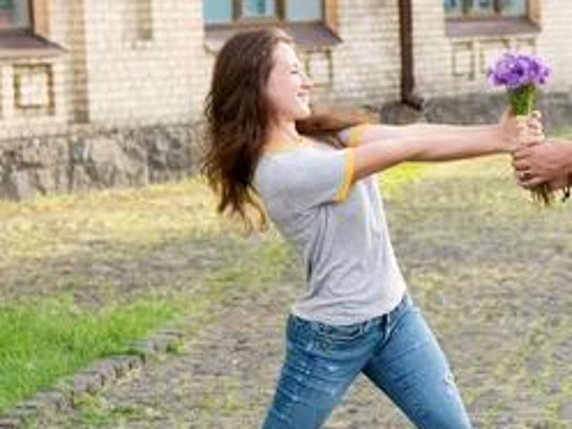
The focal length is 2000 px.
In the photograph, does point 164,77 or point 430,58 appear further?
point 430,58

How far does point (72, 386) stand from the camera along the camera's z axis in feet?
26.7

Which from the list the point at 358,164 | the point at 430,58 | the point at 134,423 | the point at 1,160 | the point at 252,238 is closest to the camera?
the point at 358,164

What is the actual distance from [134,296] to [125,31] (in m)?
7.02

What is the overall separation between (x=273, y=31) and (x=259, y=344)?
451 centimetres

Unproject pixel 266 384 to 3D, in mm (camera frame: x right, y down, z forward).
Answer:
(-81, 706, 8349)

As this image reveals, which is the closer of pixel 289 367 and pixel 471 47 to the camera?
pixel 289 367

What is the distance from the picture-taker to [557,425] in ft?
24.0

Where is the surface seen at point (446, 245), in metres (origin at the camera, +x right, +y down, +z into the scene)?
(1.02, 0.20, 12.67)

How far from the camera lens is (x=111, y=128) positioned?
55.8 feet

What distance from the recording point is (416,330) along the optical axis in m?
4.93

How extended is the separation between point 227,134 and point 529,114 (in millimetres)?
769

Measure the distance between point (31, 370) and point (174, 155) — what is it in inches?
369

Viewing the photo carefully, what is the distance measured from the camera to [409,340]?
4.91 meters

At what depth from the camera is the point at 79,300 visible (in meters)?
10.6

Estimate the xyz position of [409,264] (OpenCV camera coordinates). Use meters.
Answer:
(0.73, 0.29, 11.83)

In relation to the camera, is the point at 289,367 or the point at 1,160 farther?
the point at 1,160

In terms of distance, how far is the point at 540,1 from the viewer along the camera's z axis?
75.9ft

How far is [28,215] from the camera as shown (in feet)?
49.2

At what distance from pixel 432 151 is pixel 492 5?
1831 centimetres

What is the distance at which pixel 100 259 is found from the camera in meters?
12.4

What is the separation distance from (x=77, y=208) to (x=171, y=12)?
285 cm

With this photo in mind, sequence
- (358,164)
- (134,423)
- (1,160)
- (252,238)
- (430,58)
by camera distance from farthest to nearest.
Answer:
(430,58)
(1,160)
(252,238)
(134,423)
(358,164)
